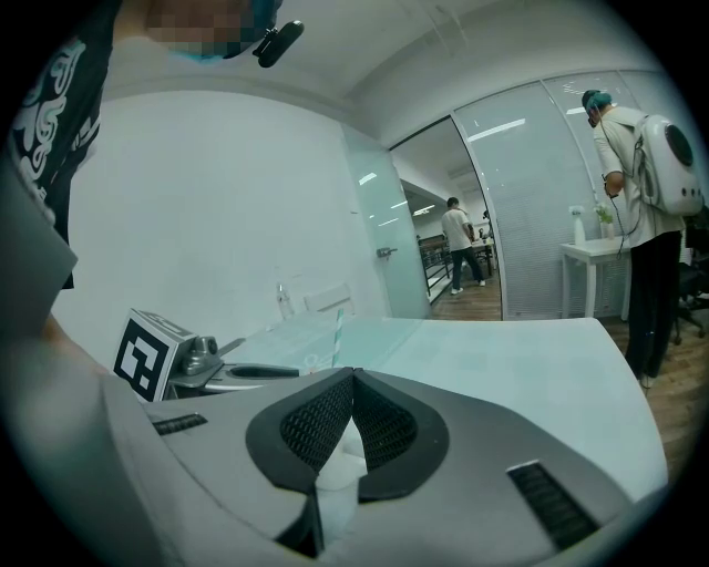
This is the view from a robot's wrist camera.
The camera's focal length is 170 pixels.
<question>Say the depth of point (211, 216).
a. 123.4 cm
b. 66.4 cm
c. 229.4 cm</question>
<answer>b. 66.4 cm</answer>
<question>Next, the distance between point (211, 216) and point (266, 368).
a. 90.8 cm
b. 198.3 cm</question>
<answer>a. 90.8 cm</answer>
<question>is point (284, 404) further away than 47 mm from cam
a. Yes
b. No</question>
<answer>a. Yes</answer>
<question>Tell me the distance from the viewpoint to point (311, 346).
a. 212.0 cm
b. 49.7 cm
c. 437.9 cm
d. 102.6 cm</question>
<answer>b. 49.7 cm</answer>
